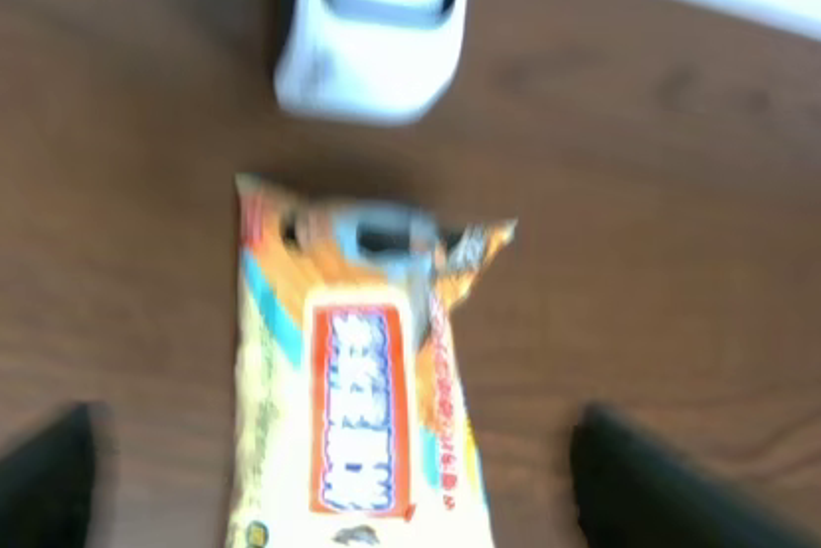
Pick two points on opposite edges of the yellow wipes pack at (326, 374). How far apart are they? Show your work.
Physical span ≈ 10.3 cm
Opposite edges: (236, 371), (457, 379)
Span in the image = √((457 - 236)² + (379 - 371)²) = 221 px
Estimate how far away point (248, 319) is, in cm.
30.9
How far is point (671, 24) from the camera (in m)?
0.481
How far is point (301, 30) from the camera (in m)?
0.302
